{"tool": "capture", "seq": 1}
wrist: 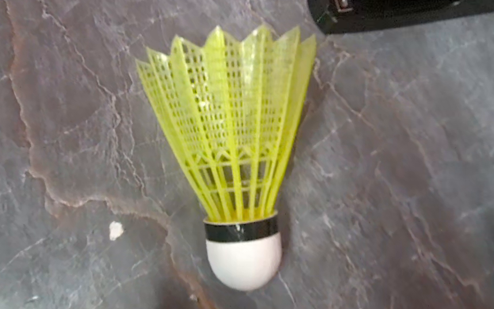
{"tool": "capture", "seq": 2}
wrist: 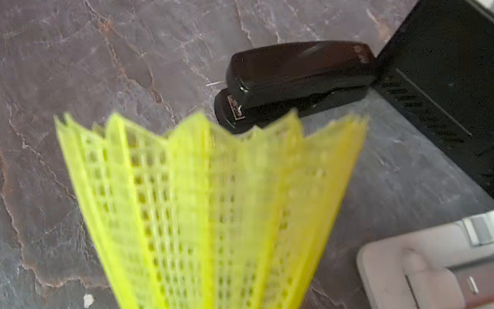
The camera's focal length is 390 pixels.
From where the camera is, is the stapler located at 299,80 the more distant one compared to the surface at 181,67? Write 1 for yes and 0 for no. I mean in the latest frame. 0
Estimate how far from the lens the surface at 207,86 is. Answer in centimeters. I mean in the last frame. About 26.6 centimeters from the camera.
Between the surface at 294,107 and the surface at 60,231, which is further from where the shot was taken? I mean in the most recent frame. My answer is the surface at 294,107.
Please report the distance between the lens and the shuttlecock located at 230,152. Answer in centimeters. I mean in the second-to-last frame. Estimated at 11.9 centimeters.
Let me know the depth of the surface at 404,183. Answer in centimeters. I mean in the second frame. Approximately 26.5 centimeters.
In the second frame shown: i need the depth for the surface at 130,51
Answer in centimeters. 26.6 centimeters from the camera.
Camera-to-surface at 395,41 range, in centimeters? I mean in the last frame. Somewhere near 25.4 centimeters.
